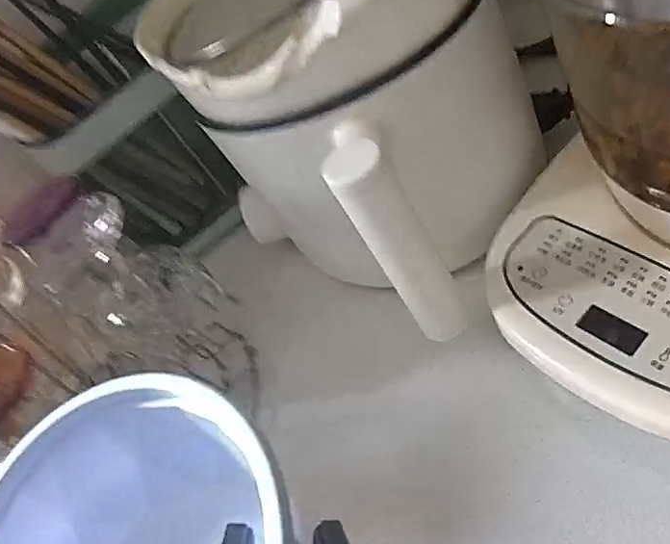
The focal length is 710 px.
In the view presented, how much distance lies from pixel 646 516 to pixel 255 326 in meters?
0.256

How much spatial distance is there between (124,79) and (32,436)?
0.307m

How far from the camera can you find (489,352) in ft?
1.132

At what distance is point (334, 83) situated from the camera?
11.59 inches

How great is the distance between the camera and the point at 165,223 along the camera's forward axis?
0.480 m

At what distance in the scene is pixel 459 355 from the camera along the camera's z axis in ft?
1.156

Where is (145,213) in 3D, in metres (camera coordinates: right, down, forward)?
(-0.127, -0.041, 0.471)

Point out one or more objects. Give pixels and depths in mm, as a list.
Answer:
- chopstick holder (36, 72): 421 mm

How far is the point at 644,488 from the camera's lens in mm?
266

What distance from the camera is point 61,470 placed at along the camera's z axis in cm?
17.3

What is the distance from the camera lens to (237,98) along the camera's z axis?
12.05 inches

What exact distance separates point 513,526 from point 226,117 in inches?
8.77

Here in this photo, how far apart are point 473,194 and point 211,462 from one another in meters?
0.217

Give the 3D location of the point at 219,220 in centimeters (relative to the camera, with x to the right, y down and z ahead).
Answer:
(-7.9, -3.6, 49.2)

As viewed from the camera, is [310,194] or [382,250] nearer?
[382,250]

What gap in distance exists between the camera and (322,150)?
0.317 metres

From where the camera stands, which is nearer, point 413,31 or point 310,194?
point 413,31

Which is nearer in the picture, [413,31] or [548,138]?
[413,31]
